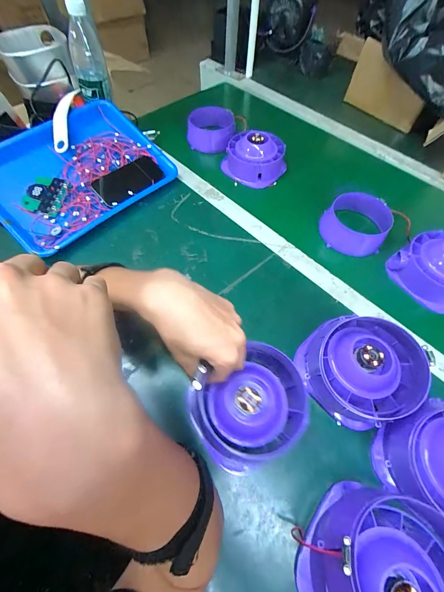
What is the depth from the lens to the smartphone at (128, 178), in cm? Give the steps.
Opposite edges: (99, 196), (157, 165)
Actual size across the line of sight ≈ 13.8 cm
Apparent size = √((157 - 99)² + (196 - 165)²) = 66 px
Focal length ≈ 260 px
Distance from the camera = focal length × actual size / apparent size = 260 × 13.8 / 66 = 54.4 cm
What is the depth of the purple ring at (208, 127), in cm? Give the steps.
Opposite edges: (187, 130), (236, 130)
Actual size across the line of sight ≈ 12.7 cm
Apparent size = 236 - 187 = 49 px
Distance from the camera = focal length × actual size / apparent size = 260 × 12.7 / 49 = 67.4 cm
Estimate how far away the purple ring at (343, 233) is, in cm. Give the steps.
Opposite edges: (318, 225), (393, 225)
Actual size across the line of sight ≈ 14.8 cm
Apparent size = 393 - 318 = 75 px
Distance from the camera = focal length × actual size / apparent size = 260 × 14.8 / 75 = 51.3 cm
